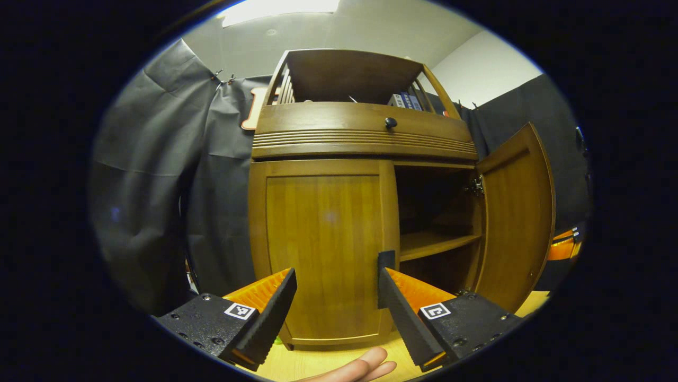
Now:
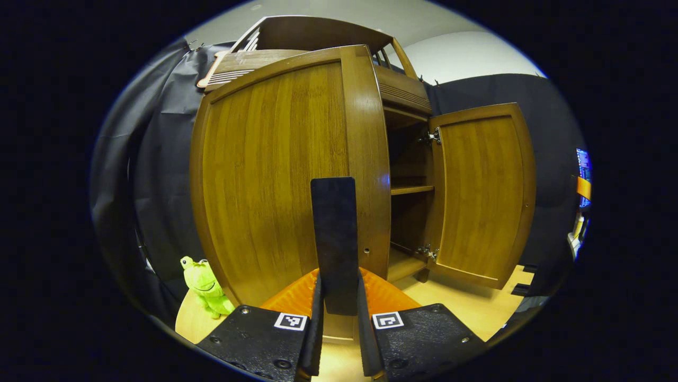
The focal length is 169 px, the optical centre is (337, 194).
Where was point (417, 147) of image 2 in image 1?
[464, 195]
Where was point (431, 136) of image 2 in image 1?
[477, 185]
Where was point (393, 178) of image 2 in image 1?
[442, 225]
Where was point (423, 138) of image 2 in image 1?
[470, 187]
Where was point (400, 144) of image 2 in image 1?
[449, 191]
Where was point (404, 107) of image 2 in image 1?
[451, 159]
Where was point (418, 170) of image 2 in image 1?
[467, 219]
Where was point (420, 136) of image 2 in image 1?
[468, 185]
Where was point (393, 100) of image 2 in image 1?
[440, 154]
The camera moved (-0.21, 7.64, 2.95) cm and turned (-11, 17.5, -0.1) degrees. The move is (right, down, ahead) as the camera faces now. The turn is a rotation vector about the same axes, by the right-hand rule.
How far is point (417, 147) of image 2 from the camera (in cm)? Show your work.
In image 1: (464, 195)
Lens distortion: too large to triangulate
Depth by eye ≈ 43.3 cm
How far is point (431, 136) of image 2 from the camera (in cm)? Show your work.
In image 1: (477, 185)
Lens distortion: too large to triangulate
Depth by eye ≈ 36.9 cm
